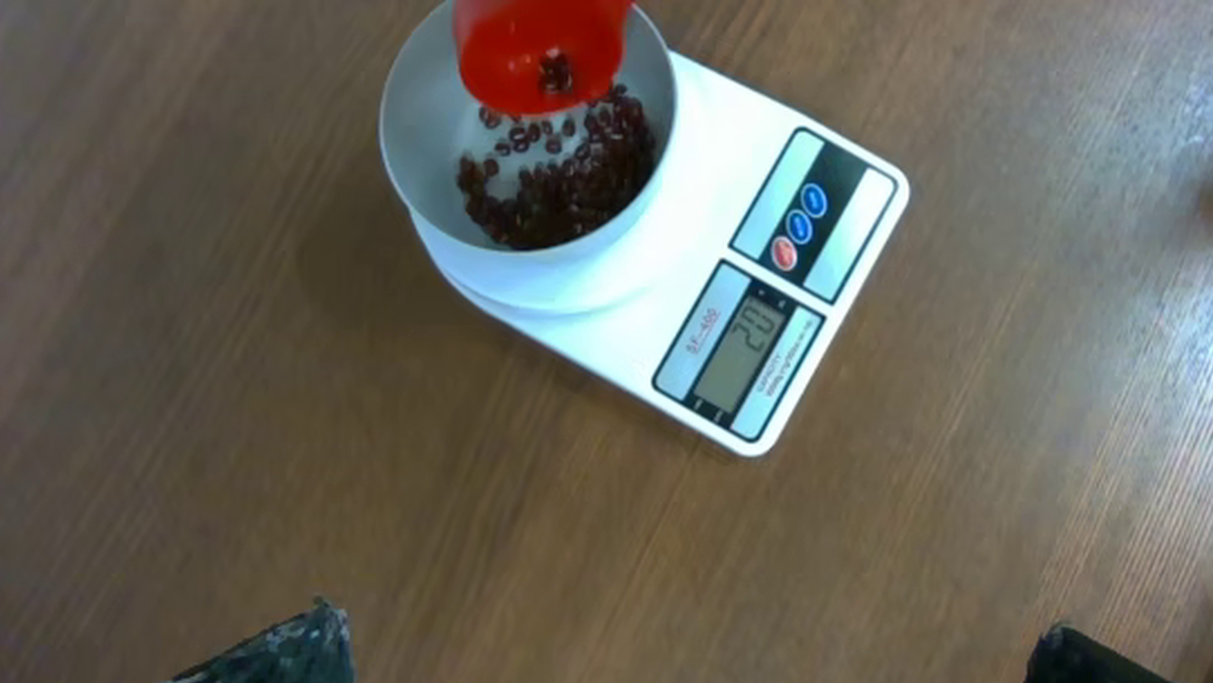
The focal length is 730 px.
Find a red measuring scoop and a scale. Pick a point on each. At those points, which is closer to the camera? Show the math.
Red measuring scoop: pixel (511, 32), depth ≈ 24.1 cm
Scale: pixel (694, 310), depth ≈ 33.4 cm
Compare the depths: 24.1 < 33.4
Answer: red measuring scoop
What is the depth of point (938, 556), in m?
0.332
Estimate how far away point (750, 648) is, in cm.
33.3
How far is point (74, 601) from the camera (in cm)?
36.2
